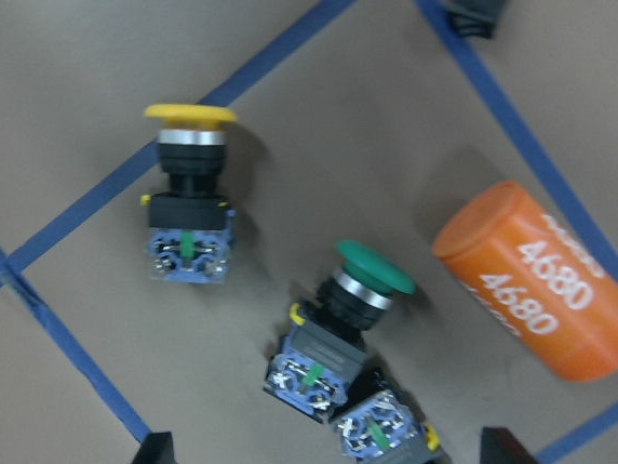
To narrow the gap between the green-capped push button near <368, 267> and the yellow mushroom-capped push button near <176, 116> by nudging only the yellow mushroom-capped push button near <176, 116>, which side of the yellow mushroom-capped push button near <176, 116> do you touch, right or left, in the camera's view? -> left
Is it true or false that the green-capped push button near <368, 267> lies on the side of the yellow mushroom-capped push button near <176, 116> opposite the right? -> false
